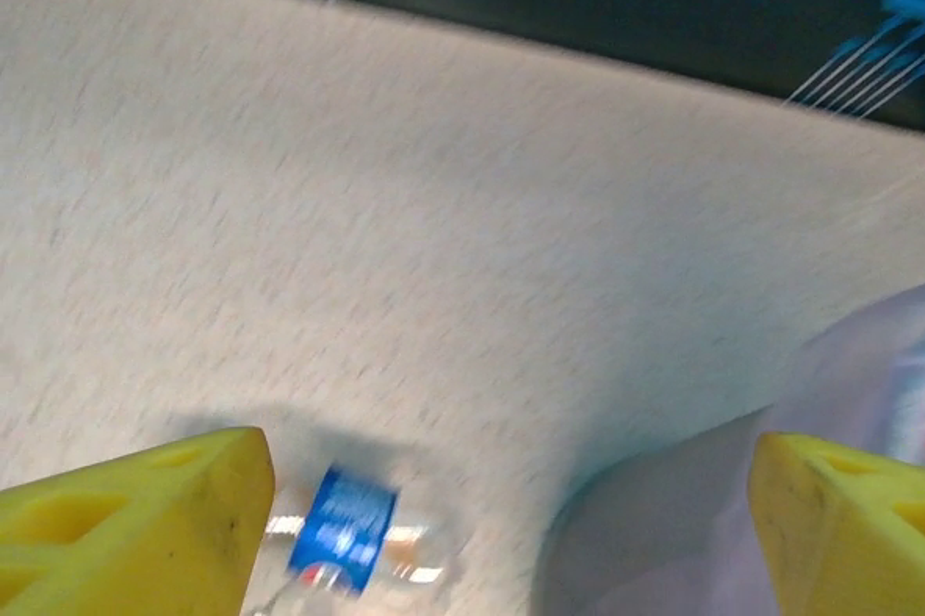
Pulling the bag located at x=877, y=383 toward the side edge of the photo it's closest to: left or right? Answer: right
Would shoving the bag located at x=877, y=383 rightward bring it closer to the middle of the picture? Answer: no
